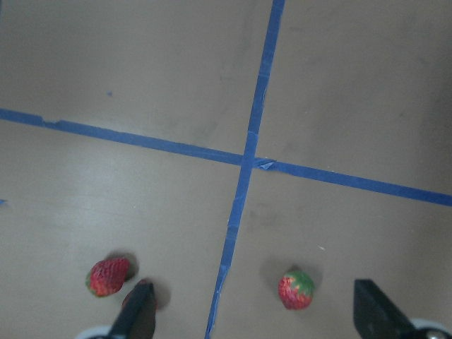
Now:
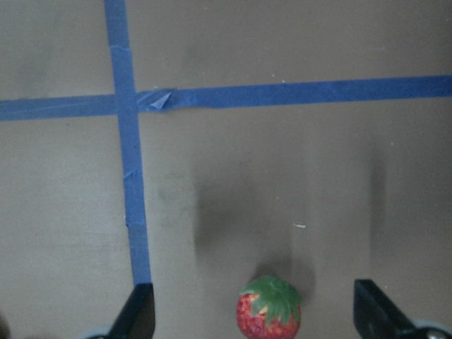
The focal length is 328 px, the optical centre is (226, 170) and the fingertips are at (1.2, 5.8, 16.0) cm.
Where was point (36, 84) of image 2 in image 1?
[202, 139]
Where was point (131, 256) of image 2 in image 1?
[224, 242]
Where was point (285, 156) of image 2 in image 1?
[324, 209]
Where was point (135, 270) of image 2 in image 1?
[224, 251]
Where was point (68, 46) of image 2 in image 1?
[226, 125]
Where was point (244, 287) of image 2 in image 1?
[286, 274]
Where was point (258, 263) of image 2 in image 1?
[293, 263]
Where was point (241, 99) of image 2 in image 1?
[308, 174]
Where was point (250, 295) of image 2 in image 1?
[290, 278]
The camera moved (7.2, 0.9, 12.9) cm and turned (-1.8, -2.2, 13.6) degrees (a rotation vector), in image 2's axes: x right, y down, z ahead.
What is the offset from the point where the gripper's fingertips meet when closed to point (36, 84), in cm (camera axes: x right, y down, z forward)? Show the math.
In image 1: (202, 139)
Lens distortion: small
Without the rotation = (202, 139) rotated by (1.8, 2.2, -13.6) degrees = (207, 134)
Shift in x = 207 - 36 = 171 px
Pixels from centre = 207 - 226 = -19 px
Depth = (focal length * move right - pixels from centre * move ahead) / shift = (328 * 7.2 - (-19) * 12.9) / 171 = (2361.6 - (-245.1)) / 171 = 2606.7 / 171 = 15.2 cm
Right of the camera = (x - centre x) * depth / focal length = (36 - 226) * 15.2 / 328 = -8.8 cm
Down from the camera = (y - centre y) * depth / focal length = (84 - 170) * 15.2 / 328 = -4.0 cm
Offset = (right, down, depth) - fingertips = (-8.8, -4.0, 15.2) - (1.2, 5.8, 16.0) = (-10.0, -9.8, -0.8) cm
Between the fingers? no
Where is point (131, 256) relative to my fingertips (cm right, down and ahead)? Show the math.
In image 1: (224, 242)
Lens distortion: small
Without the rotation = (224, 242) rotated by (1.8, 2.2, -13.6) degrees = (252, 228)
Shift in x = 252 - 131 = 121 px
Pixels from centre = 252 - 226 = 26 px
Depth = (focal length * move right - pixels from centre * move ahead) / shift = (328 * 7.2 - 26 * 12.9) / 121 = (2361.6 - 335.4) / 121 = 2026.2 / 121 = 16.7 cm
Right of the camera = (x - centre x) * depth / focal length = (131 - 226) * 16.7 / 328 = -4.8 cm
Down from the camera = (y - centre y) * depth / focal length = (256 - 170) * 16.7 / 328 = 4.4 cm
Offset = (right, down, depth) - fingertips = (-4.8, 4.4, 16.7) - (1.2, 5.8, 16.0) = (-6.0, -1.4, 0.7) cm
Between the fingers? no
